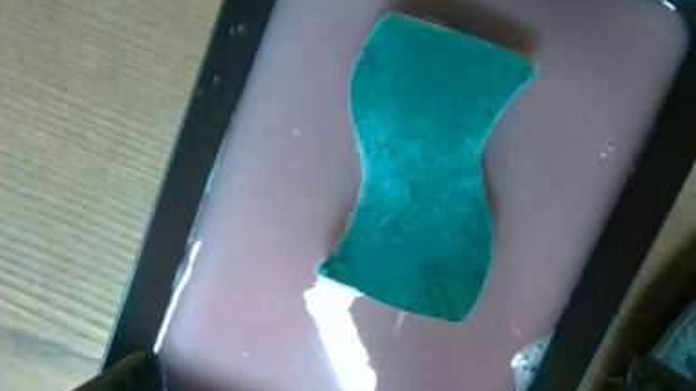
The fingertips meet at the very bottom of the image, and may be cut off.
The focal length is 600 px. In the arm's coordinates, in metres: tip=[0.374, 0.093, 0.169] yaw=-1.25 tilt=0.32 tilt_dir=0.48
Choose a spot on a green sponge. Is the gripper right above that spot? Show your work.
Green sponge: pixel (428, 167)
Spot straight below the gripper: (410, 209)
Gap right in the image: about 0.007 m
Gap up in the image: about 0.018 m
Image right, in the arm's axes = (cos(yaw), sin(yaw)) = (cos(-1.25), sin(-1.25)) = (0.315, -0.949)
Image up, in the arm's axes = (-sin(yaw), cos(yaw)) = (0.949, 0.315)
Move = gap right * image right + gap up * image up = 0.007 * (0.315, -0.949) + 0.018 * (0.949, 0.315) = (0.019, -0.001) m
New position = tip + move = (0.374, 0.093) + (0.019, -0.001) = (0.393, 0.092) m
Length of the move = sqrt(0.019^2 + (-0.001)^2) = 0.019 m
Lined up (within 0.02 m)? 0.019 < 0.02, so yes
